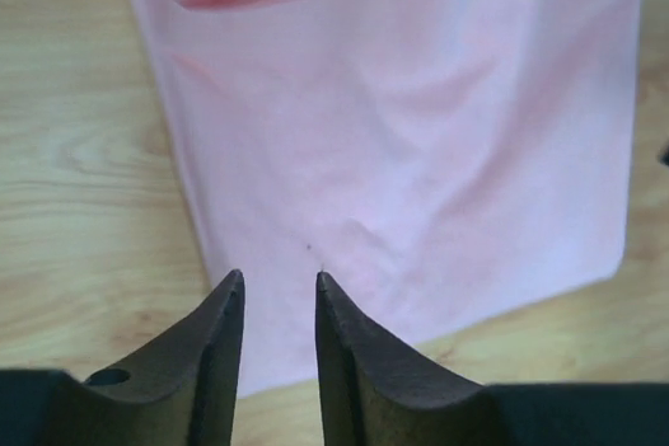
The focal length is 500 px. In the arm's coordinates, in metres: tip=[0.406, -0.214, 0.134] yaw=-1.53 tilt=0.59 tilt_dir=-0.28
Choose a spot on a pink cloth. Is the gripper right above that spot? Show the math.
Pink cloth: pixel (398, 88)
Going straight down, the gripper lands at: (234, 193)
Gap right in the image ~ 0.085 m
Gap up in the image ~ 0.053 m
Image right, in the arm's axes = (cos(yaw), sin(yaw)) = (cos(-1.53), sin(-1.53)) = (0.041, -0.999)
Image up, in the arm's axes = (-sin(yaw), cos(yaw)) = (0.999, 0.041)
Move = gap right * image right + gap up * image up = 0.085 * (0.041, -0.999) + 0.053 * (0.999, 0.041) = (0.056, -0.083) m
New position = tip + move = (0.406, -0.214) + (0.056, -0.083) = (0.462, -0.297) m
Length of the move = sqrt(0.056**2 + (-0.083)**2) = 0.100 m
Lined up (within 0.02 m)? 0.100 >= 0.02, so no
